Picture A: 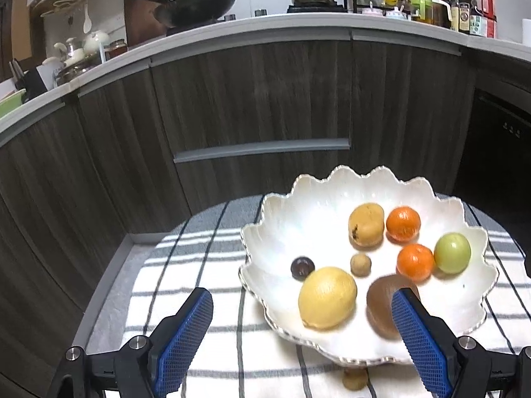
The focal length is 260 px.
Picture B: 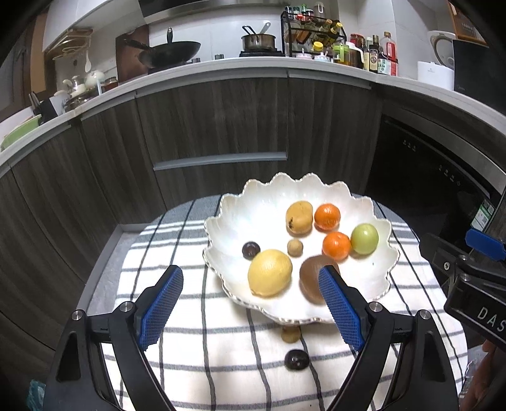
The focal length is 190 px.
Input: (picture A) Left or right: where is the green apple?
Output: right
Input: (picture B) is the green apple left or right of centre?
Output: right
